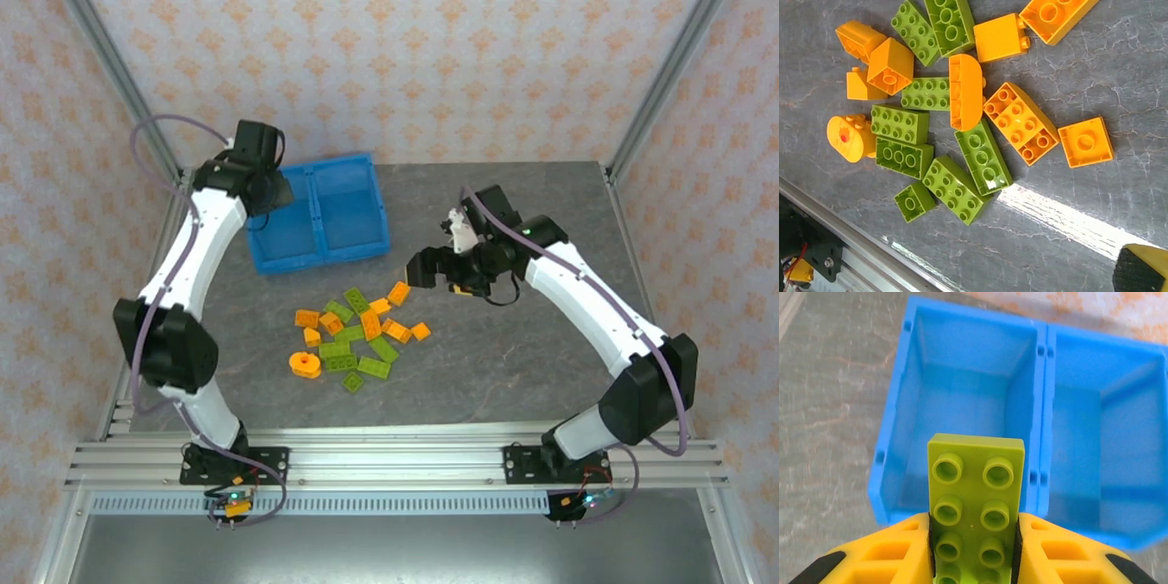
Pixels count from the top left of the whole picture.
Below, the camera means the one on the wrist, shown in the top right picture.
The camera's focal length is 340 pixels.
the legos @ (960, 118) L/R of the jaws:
Right.
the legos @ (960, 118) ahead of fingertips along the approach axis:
19.0 centimetres.
